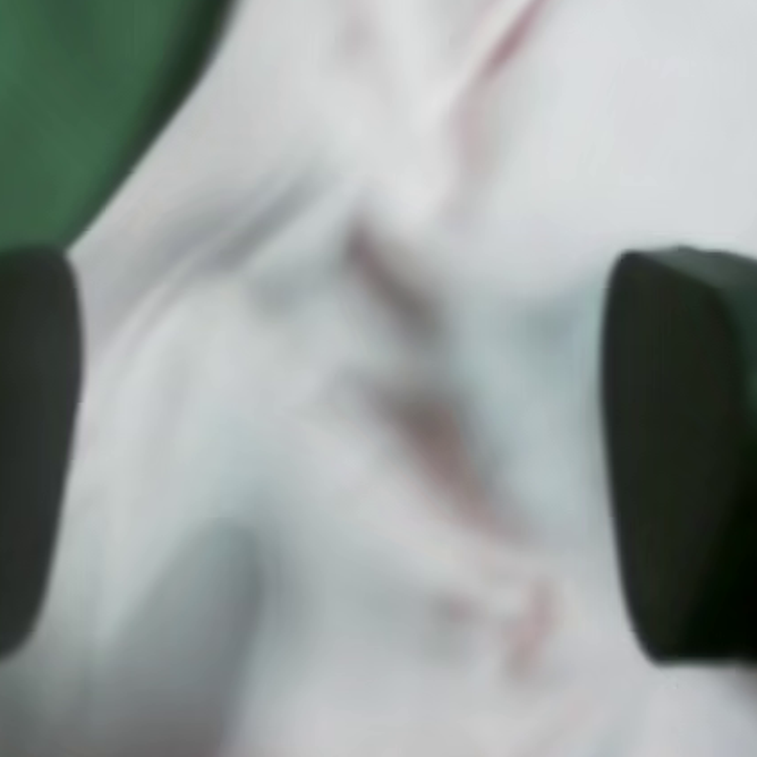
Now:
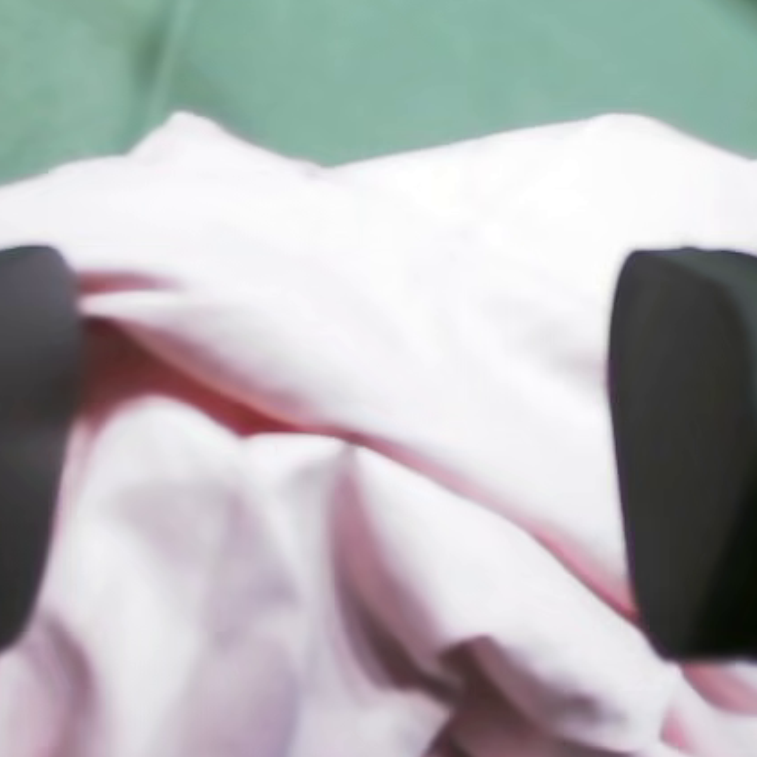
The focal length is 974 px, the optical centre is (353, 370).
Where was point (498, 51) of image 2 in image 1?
out of view
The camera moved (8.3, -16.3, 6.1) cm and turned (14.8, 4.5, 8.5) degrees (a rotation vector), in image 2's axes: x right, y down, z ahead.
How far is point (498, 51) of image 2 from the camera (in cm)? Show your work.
Same point in image 1: out of view, so can't triangulate
Depth ≈ 30.0 cm
